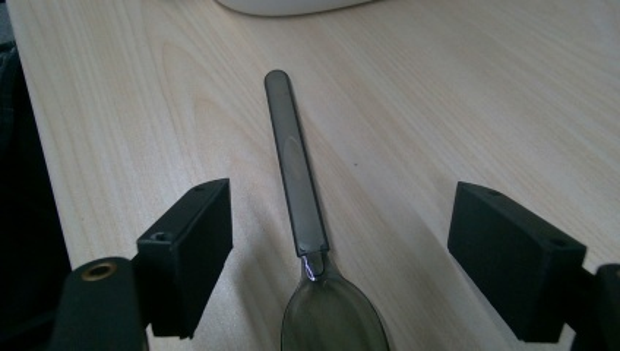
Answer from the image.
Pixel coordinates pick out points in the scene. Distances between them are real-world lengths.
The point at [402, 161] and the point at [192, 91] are 97 mm apart.
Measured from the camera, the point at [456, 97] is 132 mm away.
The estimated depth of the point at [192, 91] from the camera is 143 mm.
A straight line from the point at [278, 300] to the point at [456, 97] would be 107 mm long.
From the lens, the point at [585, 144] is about 120 mm away.
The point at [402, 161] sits 122 mm from the camera.
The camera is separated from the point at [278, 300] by 105 mm.
